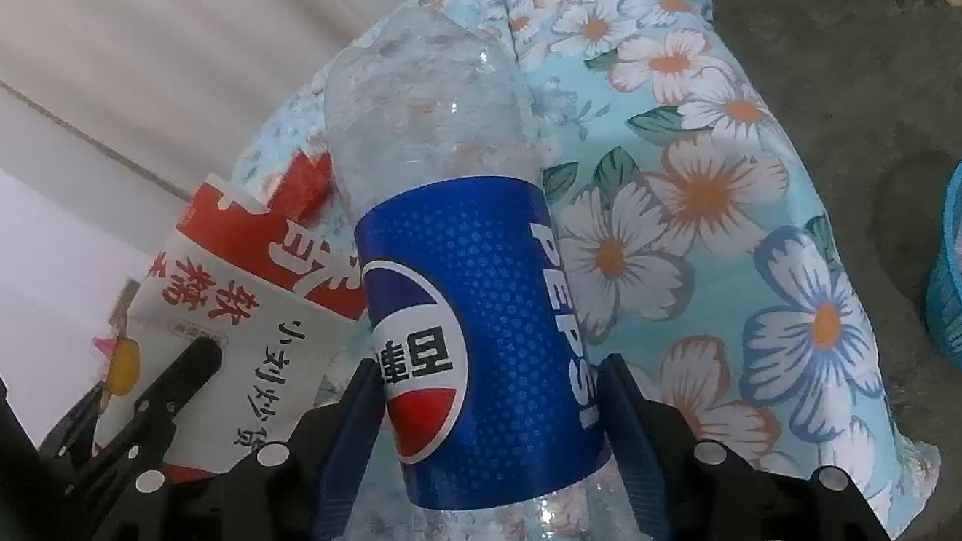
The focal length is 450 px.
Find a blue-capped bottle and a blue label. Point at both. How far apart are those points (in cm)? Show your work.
Blue-capped bottle: at (523, 523), depth ≈ 9.3 cm
Blue label: at (475, 327), depth ≈ 9.9 cm
Offset across the image ≈ 4.9 cm
Depth offset = 9.9 - 9.3 = 0.6 cm
Straight-line distance = sqrt(offset across the image^2 + depth offset^2) = sqrt(4.9^2 + 0.6^2) = 4.9 cm
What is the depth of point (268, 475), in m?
0.068
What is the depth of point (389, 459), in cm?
20.5
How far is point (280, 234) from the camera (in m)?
0.191
